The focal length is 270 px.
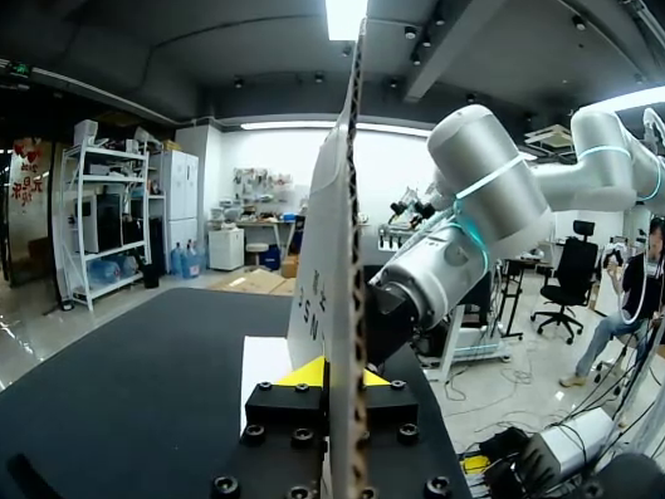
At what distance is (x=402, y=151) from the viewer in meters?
4.854

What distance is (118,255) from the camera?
2.558 m

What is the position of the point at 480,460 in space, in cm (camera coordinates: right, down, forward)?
(63.9, 88.8, 72.4)

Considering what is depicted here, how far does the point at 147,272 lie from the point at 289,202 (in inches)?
114.53

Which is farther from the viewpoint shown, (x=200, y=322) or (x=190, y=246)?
(x=190, y=246)

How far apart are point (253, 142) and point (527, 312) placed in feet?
17.751

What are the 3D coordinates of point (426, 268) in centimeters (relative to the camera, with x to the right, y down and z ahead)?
(10.6, 2.0, 28.6)

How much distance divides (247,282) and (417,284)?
4.661 feet

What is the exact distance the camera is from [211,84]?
3959 millimetres

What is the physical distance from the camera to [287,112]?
428.4cm

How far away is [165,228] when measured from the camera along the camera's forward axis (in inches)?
133.97

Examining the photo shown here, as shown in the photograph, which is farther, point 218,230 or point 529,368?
point 218,230

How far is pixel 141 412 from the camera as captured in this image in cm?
23.0

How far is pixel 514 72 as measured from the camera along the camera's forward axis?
2.622 m

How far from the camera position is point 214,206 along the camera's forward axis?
4.670 m

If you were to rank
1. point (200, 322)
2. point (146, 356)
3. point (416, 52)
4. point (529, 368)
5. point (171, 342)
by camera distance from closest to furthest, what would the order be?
point (146, 356)
point (171, 342)
point (200, 322)
point (529, 368)
point (416, 52)

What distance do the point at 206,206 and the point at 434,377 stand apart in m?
4.480

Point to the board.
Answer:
(348, 219)
